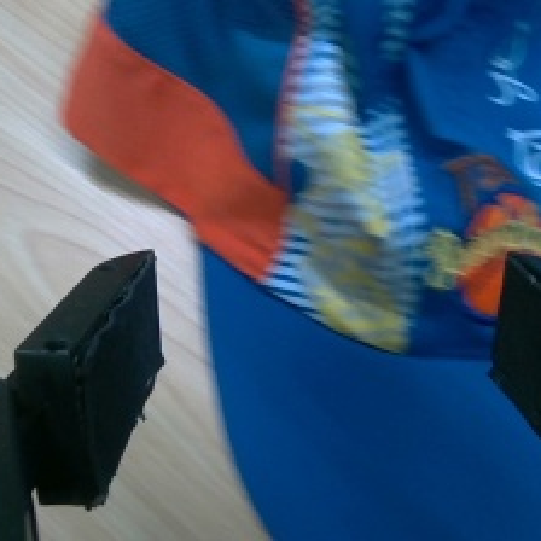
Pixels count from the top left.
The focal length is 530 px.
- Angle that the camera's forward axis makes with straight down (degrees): 19
